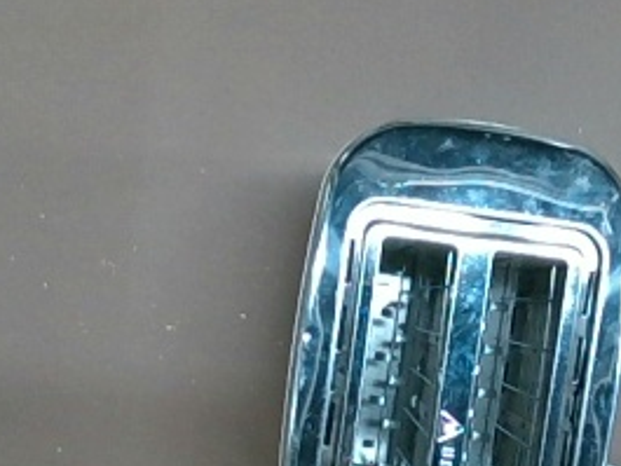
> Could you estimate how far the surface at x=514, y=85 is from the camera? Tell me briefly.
The depth is 61 cm.
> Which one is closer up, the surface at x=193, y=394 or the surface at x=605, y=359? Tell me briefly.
The surface at x=605, y=359, it seems.
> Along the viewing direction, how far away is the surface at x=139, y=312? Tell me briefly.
Somewhere near 60 cm.
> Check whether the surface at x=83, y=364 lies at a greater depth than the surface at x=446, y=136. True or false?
true
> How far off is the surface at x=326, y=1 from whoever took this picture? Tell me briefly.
It's roughly 61 cm from the lens.
